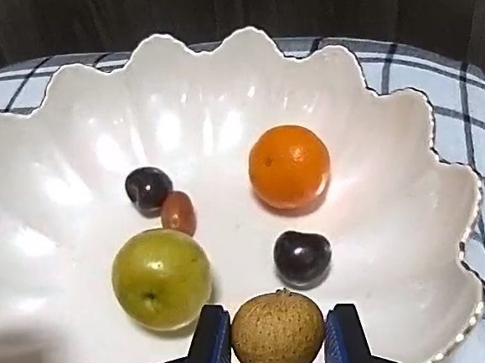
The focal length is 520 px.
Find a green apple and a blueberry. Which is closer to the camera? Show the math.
Green apple: pixel (159, 270), depth ≈ 22.2 cm
Blueberry: pixel (299, 252), depth ≈ 24.9 cm
Comparison: 22.2 < 24.9
Answer: green apple
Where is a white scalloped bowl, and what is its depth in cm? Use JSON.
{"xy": [43, 213], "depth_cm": 29.4}
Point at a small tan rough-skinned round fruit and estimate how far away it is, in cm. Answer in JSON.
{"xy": [280, 327], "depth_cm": 11.6}
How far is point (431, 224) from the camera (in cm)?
23.6
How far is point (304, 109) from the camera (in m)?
0.311
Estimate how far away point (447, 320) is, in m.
0.187
